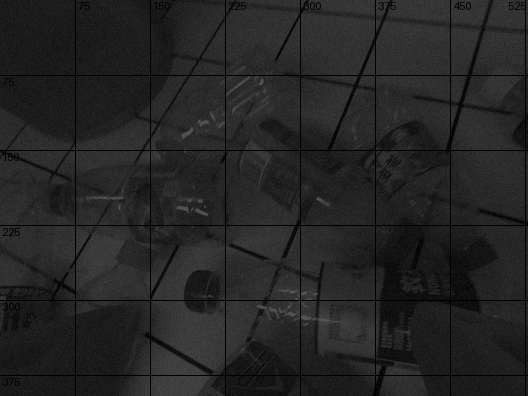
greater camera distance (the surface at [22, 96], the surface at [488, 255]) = The surface at [22, 96]
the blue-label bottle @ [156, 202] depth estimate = 25.2 centimeters
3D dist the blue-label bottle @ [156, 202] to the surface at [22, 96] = 20.6 centimeters
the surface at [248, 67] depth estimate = 28.7 centimeters
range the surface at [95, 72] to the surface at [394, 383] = 38.2 centimeters
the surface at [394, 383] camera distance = 22.6 centimeters
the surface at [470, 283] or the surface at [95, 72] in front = The surface at [470, 283]
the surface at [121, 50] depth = 33.5 centimeters
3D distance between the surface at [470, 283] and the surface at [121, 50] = 36.9 centimeters
